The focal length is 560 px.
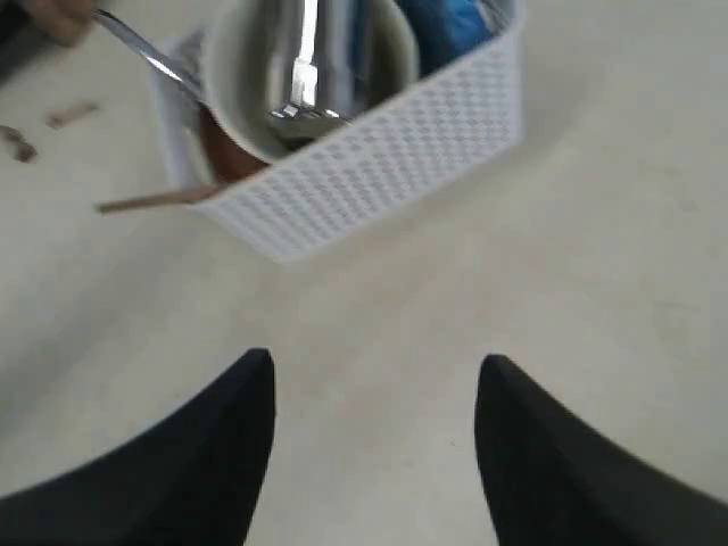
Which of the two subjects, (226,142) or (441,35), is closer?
(441,35)

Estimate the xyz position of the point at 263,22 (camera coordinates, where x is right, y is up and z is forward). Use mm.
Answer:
(-63, 144, 356)

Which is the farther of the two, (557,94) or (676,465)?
(557,94)

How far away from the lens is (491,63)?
29.8 cm

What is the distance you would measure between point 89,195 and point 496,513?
474mm

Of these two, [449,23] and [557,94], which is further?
[557,94]

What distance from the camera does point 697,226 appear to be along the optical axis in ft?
1.00

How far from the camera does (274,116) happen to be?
12.51 inches

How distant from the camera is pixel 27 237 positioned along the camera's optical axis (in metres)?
0.49

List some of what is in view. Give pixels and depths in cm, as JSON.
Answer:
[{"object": "steel cup", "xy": [298, 58], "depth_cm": 31.5}]

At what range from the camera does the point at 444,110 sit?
313mm

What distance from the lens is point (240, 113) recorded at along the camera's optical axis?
1.104 ft

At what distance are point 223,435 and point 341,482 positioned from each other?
24.3 cm

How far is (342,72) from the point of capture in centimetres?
31.5

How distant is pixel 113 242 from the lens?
0.45m

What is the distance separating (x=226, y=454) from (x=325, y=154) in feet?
0.77

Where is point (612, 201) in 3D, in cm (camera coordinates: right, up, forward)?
(14.5, 2.8, 32.8)

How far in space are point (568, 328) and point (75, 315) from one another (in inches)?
13.89
